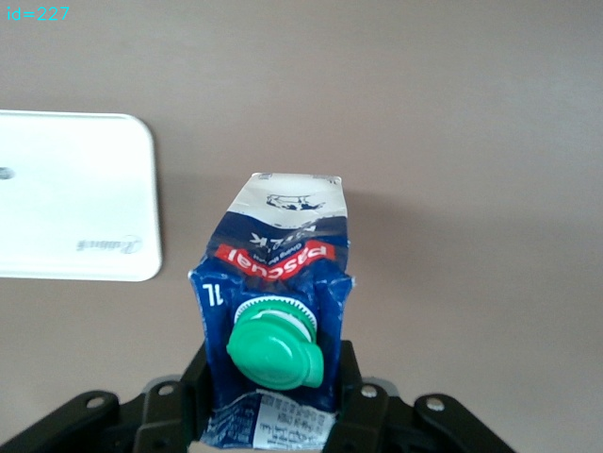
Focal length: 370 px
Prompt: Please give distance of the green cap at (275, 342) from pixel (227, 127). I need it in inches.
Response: 15.1 in

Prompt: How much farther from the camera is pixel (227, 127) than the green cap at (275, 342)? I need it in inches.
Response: 13.3 in

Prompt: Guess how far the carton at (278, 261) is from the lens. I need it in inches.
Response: 5.3 in

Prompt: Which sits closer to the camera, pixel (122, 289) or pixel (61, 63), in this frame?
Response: Pixel (61, 63)

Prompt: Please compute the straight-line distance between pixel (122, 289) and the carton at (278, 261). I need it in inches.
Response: 18.0 in

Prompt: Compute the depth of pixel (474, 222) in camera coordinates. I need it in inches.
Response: 19.1 in

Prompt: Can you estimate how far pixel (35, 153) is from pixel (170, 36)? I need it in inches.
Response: 9.0 in

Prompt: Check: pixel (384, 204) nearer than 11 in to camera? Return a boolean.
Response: False

